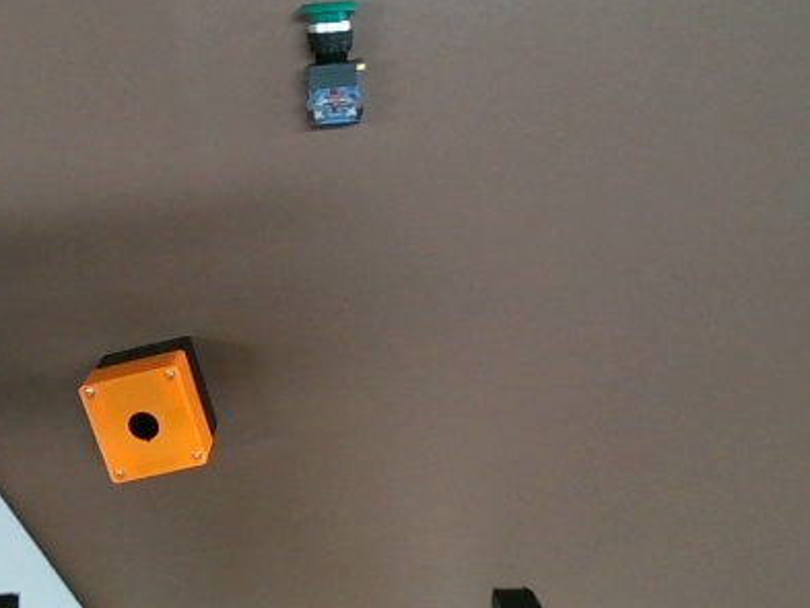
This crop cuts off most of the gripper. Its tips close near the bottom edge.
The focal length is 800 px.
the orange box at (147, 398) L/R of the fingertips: left
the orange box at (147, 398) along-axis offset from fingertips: 39 cm
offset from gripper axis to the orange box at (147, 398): left by 10 cm, then down by 4 cm
